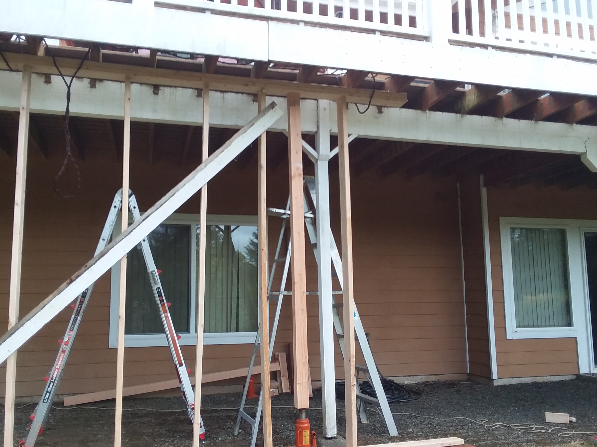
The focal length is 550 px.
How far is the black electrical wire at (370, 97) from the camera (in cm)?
457.2
